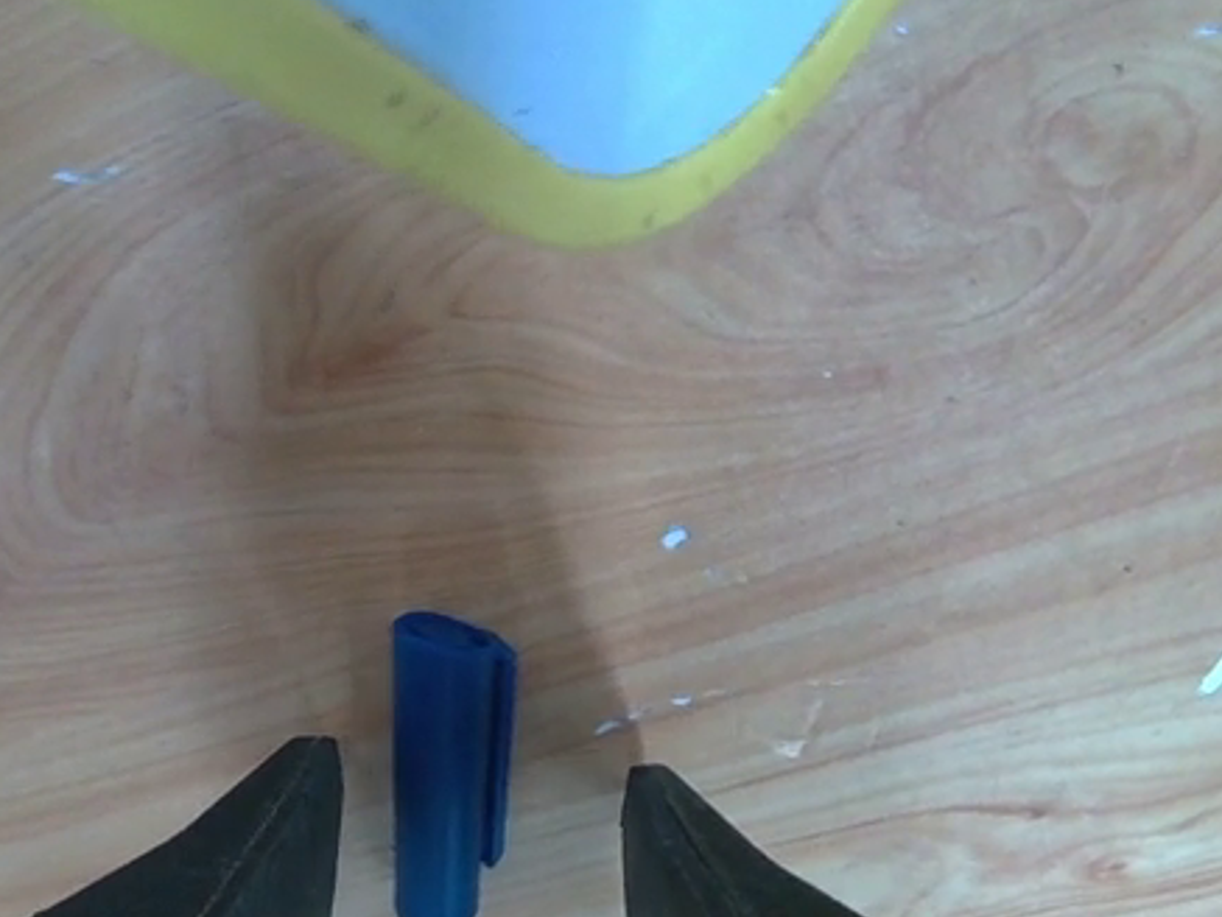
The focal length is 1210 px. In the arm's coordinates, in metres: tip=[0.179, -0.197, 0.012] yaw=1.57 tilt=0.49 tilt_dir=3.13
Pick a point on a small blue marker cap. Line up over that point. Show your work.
Small blue marker cap: at (457, 663)
Spot straight below the gripper: (476, 777)
Gap right in the picture ≈ -0.003 m
Gap up in the picture ≈ 0.017 m
Picture right, in the arm's axes = (cos(yaw), sin(yaw)) = (cos(1.57), sin(1.57)) = (0.001, 1.000)
Picture up, in the arm's axes = (-sin(yaw), cos(yaw)) = (-1.000, 0.001)
Move = gap right · picture right + gap up · picture up = -0.003 · (0.001, 1.000) + 0.017 · (-1.000, 0.001) = (-0.017, -0.003) m
Goal = tip + move = (0.179, -0.197) + (-0.017, -0.003) = (0.162, -0.200) m
Distance to move = √((-0.017)² + (-0.003)²) = 0.017 m
Lined up already (within 0.02 m)? 0.017 < 0.02, so yes
